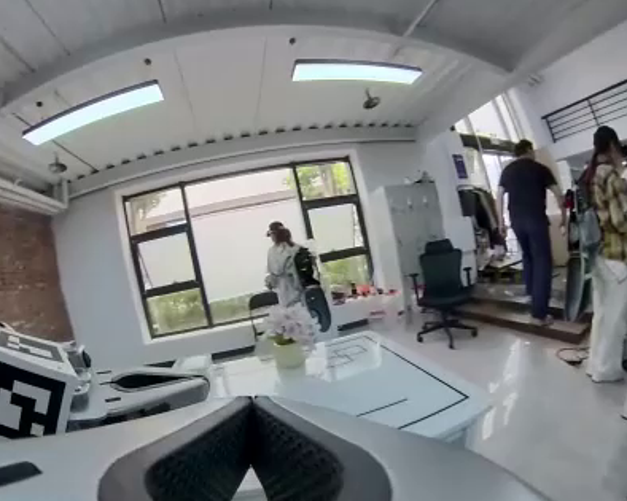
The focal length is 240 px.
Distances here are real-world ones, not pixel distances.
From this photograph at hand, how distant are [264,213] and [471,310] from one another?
10.164 feet

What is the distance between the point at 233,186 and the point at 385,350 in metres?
3.302

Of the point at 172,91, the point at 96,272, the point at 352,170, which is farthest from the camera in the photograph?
the point at 352,170

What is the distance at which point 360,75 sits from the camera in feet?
6.296

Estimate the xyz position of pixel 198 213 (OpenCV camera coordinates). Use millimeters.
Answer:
(-1651, -572, 3260)

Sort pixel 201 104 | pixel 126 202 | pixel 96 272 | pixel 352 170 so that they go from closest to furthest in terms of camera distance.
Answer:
pixel 201 104, pixel 96 272, pixel 126 202, pixel 352 170

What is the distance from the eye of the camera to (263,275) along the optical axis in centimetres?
346.1

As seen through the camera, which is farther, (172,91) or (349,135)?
(349,135)

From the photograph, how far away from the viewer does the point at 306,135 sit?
3400 millimetres

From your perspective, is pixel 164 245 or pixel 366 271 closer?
pixel 164 245

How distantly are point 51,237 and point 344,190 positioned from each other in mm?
4580

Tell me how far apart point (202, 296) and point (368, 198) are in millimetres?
2830

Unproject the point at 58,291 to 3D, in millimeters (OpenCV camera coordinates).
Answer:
(-3576, 488, 2211)

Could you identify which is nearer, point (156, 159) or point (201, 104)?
point (201, 104)

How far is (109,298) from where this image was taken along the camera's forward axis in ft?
8.376

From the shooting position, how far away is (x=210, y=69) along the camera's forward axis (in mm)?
1792

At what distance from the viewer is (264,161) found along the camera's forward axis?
134.05 inches

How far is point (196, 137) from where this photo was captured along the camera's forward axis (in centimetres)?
276.8

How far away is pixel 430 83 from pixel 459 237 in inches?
83.42

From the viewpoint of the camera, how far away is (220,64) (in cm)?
177.8

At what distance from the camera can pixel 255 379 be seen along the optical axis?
0.667m

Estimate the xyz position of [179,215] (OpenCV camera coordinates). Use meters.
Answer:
(-1.922, -0.558, 3.168)

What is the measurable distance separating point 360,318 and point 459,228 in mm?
1997
